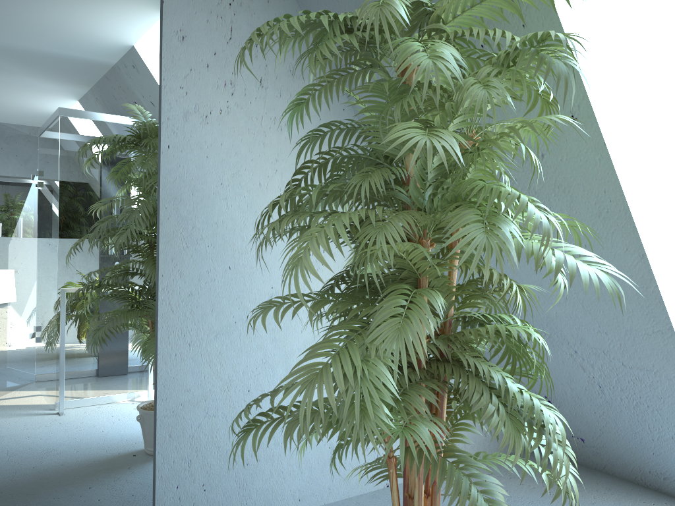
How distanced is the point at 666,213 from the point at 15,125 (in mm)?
2299

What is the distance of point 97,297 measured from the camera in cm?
210

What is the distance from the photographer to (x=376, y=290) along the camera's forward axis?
5.36 ft

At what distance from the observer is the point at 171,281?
224cm

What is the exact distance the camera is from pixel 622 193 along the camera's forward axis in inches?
77.9

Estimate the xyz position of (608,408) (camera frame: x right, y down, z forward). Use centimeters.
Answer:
(127, 73, 274)

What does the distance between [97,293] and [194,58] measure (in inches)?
38.1

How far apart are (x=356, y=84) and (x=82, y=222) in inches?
43.4

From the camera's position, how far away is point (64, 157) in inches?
80.2

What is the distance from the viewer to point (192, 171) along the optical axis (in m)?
2.28

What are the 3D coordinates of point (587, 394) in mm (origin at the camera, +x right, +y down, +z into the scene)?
(1194, 678, 2790)

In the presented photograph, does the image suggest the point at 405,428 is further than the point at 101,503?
No

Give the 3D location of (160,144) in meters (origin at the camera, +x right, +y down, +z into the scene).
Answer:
(-0.67, -0.41, 2.21)

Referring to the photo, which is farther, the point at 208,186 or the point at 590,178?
the point at 208,186

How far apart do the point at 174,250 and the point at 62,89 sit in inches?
26.8

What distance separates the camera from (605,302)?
7.68 ft

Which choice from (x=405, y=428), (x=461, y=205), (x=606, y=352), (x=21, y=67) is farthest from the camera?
(x=606, y=352)

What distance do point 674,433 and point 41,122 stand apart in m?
2.81

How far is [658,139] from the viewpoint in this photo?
209 cm

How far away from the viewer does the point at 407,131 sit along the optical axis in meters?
1.14

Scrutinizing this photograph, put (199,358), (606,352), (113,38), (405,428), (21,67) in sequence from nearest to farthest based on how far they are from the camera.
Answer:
(405,428), (21,67), (113,38), (199,358), (606,352)

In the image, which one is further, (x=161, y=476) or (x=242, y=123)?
(x=242, y=123)

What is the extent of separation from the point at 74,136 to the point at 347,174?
999mm
